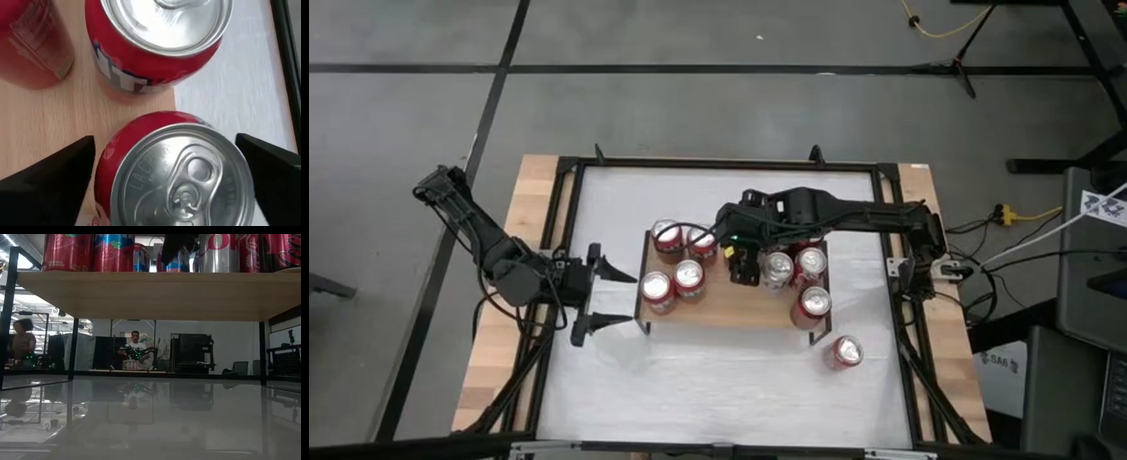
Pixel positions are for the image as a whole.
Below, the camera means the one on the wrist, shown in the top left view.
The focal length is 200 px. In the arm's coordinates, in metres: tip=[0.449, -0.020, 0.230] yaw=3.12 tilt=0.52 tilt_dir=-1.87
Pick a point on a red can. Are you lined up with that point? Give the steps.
Red can: at (180, 179)
Where the gripper would land: (164, 148)
Error right in the image ≈ -0.005 m (measured parallel to the ground, though from here the point appears right of the landing spot)
Error up in the image ≈ -0.009 m
Image right, in the arm's axes = (cos(yaw), sin(yaw)) = (cos(3.12), sin(3.12)) = (-1.000, 0.022)
Image up, in the arm's axes = (-sin(yaw), cos(yaw)) = (-0.022, -1.000)
Move = error right × image right + error up × image up = -0.005 × (-1.000, 0.022) + (-0.009) × (-0.022, -1.000) = (0.005, 0.009) m
Target = tip + move = (0.449, -0.020) + (0.005, 0.009) = (0.454, -0.011) m
Length of the move = √(0.005² + 0.009²) = 0.010 m
Lined up (within 0.02 m)? 0.010 < 0.02, so yes
